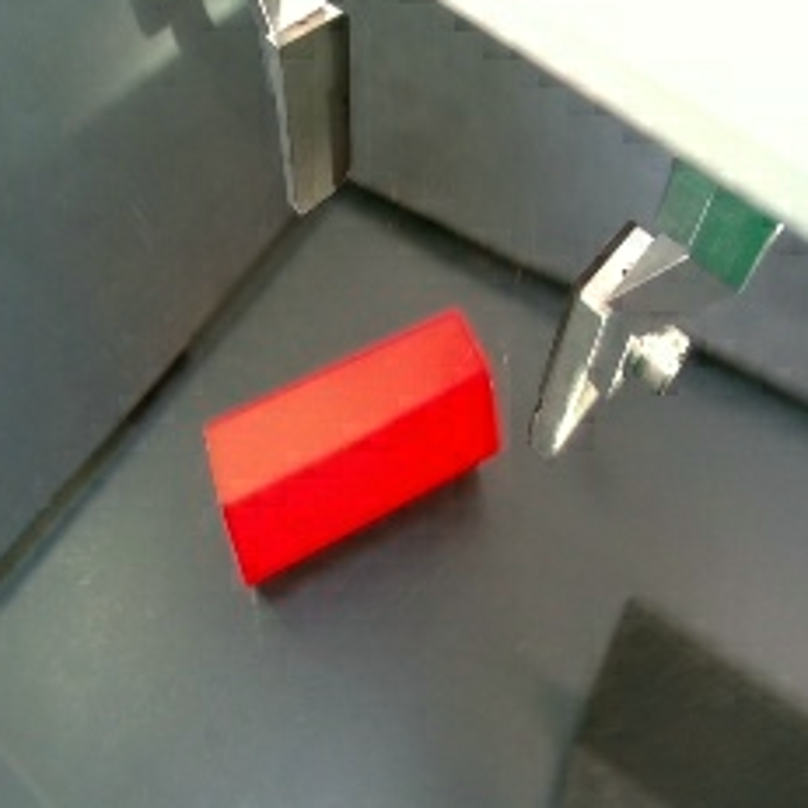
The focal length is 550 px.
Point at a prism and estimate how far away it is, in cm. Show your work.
Location: (351, 456)
Edge pixels: (220, 510), (492, 374)
Size in the image = sqrt((492 - 220)**2 + (510 - 374)**2) = 304 px
Real size ~ 10.1 cm
Depth = focal length * real size / size in the image = 550 * 10.1 / 304 = 18.3 cm
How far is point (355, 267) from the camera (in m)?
0.29
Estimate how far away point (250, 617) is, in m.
0.20
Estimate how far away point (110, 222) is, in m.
0.24
